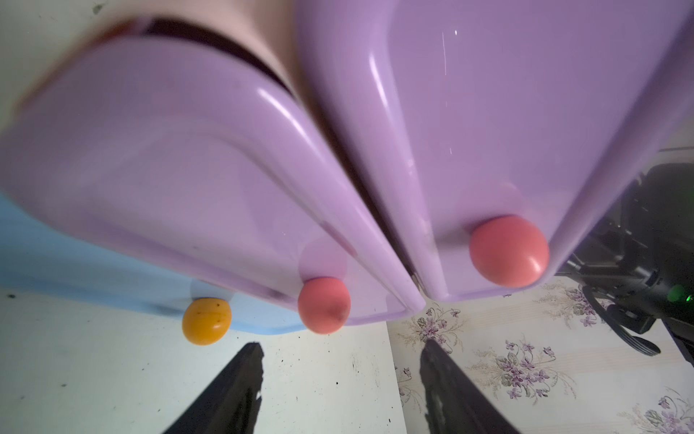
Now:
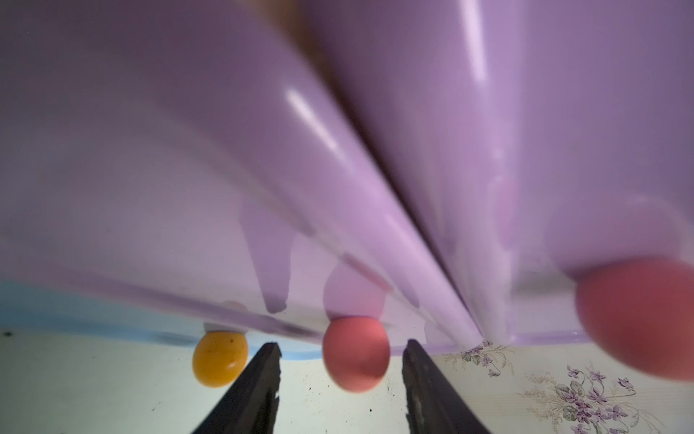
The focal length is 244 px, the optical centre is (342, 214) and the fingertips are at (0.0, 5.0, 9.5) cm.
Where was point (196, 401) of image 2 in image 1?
[184, 360]
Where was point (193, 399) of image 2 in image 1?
[181, 359]
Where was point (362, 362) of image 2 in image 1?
[329, 306]
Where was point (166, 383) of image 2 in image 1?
[154, 347]
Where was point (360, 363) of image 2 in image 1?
[328, 310]
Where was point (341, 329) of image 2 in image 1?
[313, 287]
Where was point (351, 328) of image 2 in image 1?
[321, 287]
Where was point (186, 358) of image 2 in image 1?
[172, 325]
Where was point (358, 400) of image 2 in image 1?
[325, 371]
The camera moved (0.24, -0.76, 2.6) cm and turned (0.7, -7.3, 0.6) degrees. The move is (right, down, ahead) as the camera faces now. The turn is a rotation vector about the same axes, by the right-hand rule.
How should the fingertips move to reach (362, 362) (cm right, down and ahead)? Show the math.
Match in image 1: (329, 306)
Lens distortion: small
With the camera's turn undone = (329, 306) rotated by (-0.7, 7.3, -0.6) degrees = (361, 310)
Disparity in y = 310 − 362 = -52 px
Pixels from centre = 310 − 214 = 96 px
Depth = (focal length × move down − pixels from centre × move ahead) ÷ disparity = (244 × (-0.76) − 96 × 2.6) ÷ (-52) = (-185.44 − 249.6) ÷ (-52) = -435.04 ÷ (-52) = 8.4 cm
Right of the camera ≈ 0.7 cm
Down from the camera ≈ 4.8 cm
Offset = (right, down, depth) − fingertips = (0.7, 4.8, 8.4) − (0.0, 5.0, 9.5) = (0.7, -0.2, -1.1) cm
Would closing now pinch that exact spot? yes
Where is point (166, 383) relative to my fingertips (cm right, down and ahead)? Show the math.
Match in image 1: (154, 347)
Lens distortion: small
With the camera's turn undone = (154, 347) rotated by (-0.7, 7.3, -0.6) degrees = (200, 341)
Disparity in y = 341 − 383 = -42 px
Pixels from centre = 341 − 214 = 127 px
Depth = (focal length × move down − pixels from centre × move ahead) ÷ disparity = (244 × (-0.76) − 127 × 2.6) ÷ (-42) = (-185.44 − 330.2) ÷ (-42) = -515.64 ÷ (-42) = 12.3 cm
Right of the camera ≈ -8.9 cm
Down from the camera ≈ 8.0 cm
Offset = (right, down, depth) − fingertips = (-8.9, 8.0, 12.3) − (0.0, 5.0, 9.5) = (-8.9, 3.0, 2.8) cm
Would closing now pinch that exact spot? no
